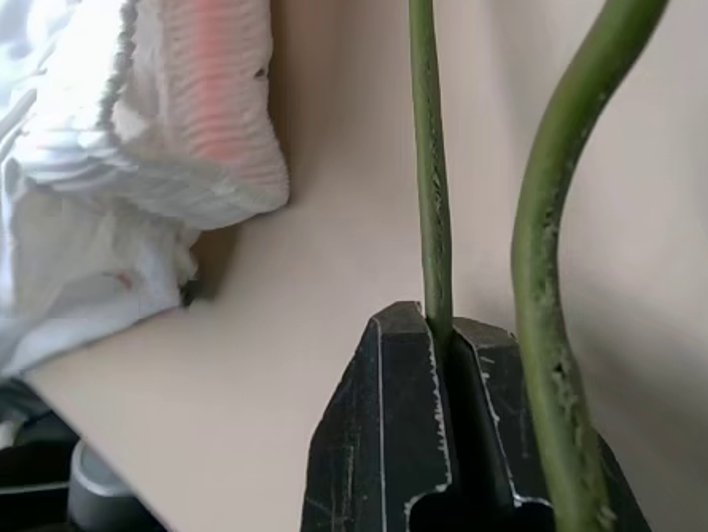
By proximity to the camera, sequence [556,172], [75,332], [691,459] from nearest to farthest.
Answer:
1. [556,172]
2. [691,459]
3. [75,332]

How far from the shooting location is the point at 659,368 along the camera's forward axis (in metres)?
0.103

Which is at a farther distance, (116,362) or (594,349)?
(116,362)

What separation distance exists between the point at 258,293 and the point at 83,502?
0.295 m

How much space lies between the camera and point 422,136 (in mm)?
100

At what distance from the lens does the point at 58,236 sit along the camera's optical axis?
171 millimetres

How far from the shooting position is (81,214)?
0.167 m

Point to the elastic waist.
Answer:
(124, 118)

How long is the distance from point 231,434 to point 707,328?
13.0 cm

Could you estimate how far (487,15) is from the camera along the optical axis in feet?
0.405

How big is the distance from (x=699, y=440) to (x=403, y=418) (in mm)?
65

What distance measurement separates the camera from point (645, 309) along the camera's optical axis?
0.105m

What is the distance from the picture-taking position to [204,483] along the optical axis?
18.9 cm

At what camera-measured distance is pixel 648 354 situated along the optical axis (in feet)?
0.342

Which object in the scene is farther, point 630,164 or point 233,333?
point 233,333

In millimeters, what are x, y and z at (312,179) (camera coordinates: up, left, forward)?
(22, 10, 158)

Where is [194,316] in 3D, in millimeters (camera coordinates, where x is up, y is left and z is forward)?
(-16, 49, 195)

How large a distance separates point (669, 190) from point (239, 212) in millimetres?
101
